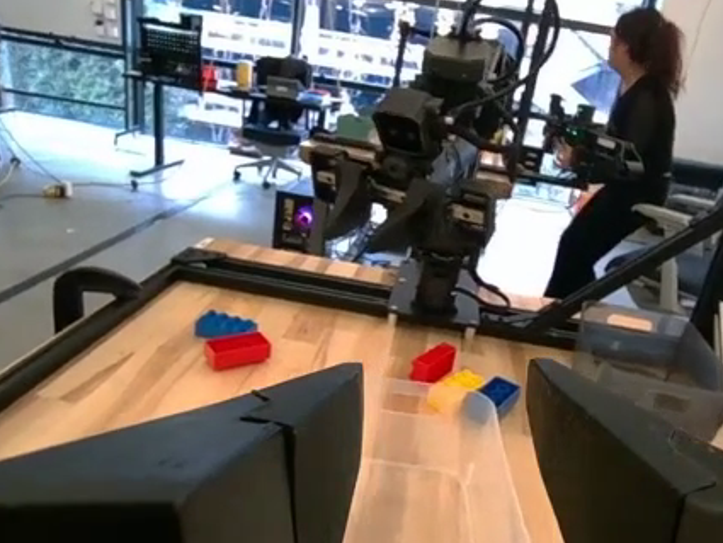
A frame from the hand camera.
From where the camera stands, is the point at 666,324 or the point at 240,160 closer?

The point at 666,324.

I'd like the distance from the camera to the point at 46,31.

Approx. 4.5m.

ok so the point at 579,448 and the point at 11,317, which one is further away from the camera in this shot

The point at 11,317.

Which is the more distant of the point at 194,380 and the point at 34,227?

The point at 34,227.

